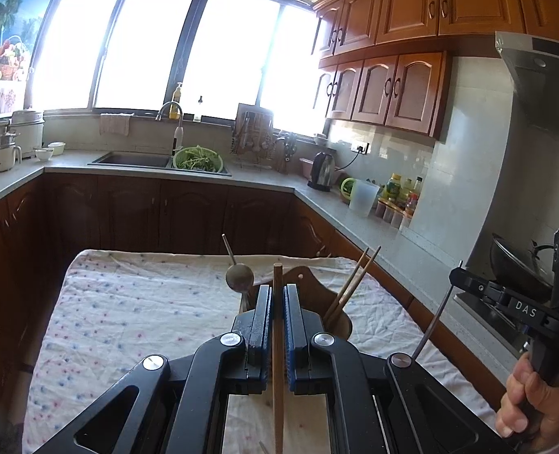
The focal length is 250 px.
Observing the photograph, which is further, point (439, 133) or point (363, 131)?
point (363, 131)

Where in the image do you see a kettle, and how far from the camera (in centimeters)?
(323, 167), 146.6 centimeters

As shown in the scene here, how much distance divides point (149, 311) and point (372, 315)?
494 mm

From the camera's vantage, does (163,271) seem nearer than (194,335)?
No

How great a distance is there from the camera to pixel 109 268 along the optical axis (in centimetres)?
46.8

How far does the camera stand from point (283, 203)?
1.410 metres

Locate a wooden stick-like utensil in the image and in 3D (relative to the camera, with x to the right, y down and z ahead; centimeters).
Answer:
(278,368), at (0.0, 7.0, 11.1)

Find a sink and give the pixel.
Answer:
(133,161)

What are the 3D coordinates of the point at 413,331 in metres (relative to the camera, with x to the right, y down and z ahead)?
(0.325, 0.253, 0.509)

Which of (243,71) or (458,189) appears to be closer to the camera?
(458,189)

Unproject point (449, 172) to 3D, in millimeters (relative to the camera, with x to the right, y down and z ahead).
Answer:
(692, -222, 833)

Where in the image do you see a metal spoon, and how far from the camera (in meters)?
(239, 276), 0.303 meters

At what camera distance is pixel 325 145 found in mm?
2128

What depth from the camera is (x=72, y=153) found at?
1142mm

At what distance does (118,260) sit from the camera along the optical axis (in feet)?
1.622

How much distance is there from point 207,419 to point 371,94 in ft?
4.928

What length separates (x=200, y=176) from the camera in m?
1.195

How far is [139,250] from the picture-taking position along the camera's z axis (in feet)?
4.040

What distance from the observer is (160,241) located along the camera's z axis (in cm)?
125.7

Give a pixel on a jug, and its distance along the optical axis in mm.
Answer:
(363, 199), 1159 mm

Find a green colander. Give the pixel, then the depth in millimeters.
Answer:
(199, 158), 1416 millimeters

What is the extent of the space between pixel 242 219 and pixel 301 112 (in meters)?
1.160

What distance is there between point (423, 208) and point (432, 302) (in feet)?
1.755
